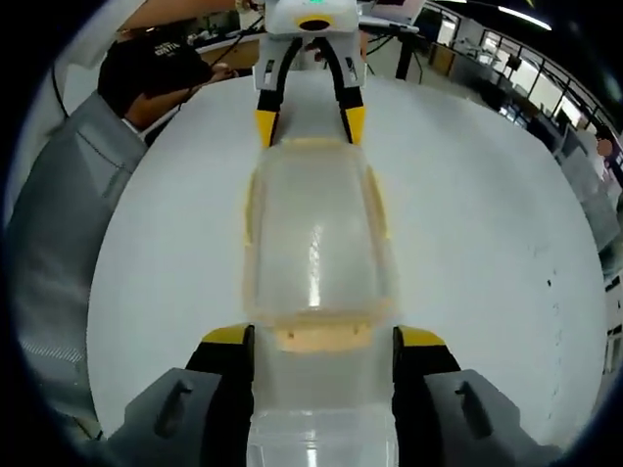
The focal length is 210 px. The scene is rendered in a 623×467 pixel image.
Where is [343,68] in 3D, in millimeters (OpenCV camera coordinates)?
(29, -162, 153)

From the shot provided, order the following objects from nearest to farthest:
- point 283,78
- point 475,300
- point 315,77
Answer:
point 475,300
point 283,78
point 315,77

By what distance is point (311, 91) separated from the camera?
0.298m

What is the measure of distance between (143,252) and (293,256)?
0.518ft

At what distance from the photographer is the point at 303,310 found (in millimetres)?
132

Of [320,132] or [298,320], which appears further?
[320,132]

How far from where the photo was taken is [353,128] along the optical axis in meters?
0.191

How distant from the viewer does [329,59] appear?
0.498 ft

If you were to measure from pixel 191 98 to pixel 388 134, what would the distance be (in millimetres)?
419

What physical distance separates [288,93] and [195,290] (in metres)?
0.327

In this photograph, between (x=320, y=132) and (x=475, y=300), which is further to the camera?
(x=320, y=132)

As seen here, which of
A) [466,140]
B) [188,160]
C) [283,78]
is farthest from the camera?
[466,140]

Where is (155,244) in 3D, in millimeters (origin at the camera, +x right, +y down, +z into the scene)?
(-156, 10, 163)

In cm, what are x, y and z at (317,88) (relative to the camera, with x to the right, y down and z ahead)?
(0.9, -25.9, 30.5)

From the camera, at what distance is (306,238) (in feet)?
0.518

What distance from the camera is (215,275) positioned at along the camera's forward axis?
0.492 ft

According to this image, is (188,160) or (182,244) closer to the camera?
(182,244)

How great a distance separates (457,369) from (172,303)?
19.3 centimetres

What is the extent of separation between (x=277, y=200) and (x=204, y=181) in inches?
3.71

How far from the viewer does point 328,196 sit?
0.177 m

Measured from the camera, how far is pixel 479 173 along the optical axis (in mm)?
209

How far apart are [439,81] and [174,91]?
13.120 feet

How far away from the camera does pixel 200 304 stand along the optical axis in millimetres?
138
